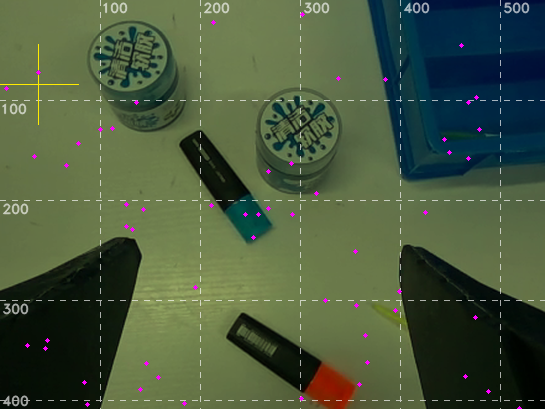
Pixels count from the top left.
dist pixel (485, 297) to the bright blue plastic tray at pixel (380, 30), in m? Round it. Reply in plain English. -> In the real scene, pixel (485, 297) and the bright blue plastic tray at pixel (380, 30) are separated by 0.38 meters, point to point.
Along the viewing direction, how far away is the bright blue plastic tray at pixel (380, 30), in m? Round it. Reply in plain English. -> The bright blue plastic tray at pixel (380, 30) lies at roughly 0.43 meters from the camera.
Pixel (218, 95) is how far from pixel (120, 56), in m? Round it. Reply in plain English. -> The distance separating pixel (120, 56) and pixel (218, 95) is roughly 0.10 meters.
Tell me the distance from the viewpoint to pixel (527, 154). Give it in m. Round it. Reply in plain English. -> Relative to the camera, pixel (527, 154) sits at a depth of 0.38 meters.
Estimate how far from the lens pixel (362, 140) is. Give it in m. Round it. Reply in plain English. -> The camera sees pixel (362, 140) at a depth of 0.43 meters.
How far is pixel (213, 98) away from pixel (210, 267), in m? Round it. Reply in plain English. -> The direct distance between pixel (213, 98) and pixel (210, 267) works out to 0.15 meters.
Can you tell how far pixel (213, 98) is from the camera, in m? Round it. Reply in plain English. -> In camera coordinates, pixel (213, 98) has a depth of 0.44 meters.
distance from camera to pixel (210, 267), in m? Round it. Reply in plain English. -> The photo places pixel (210, 267) at a depth of 0.40 meters.
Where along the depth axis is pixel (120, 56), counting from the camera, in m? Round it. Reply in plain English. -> Pixel (120, 56) is at a depth of 0.37 meters.
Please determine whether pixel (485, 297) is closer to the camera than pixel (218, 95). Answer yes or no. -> Yes
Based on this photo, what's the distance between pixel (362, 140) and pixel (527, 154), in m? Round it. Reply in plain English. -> Going straight from pixel (362, 140) to pixel (527, 154) covers 0.13 meters.
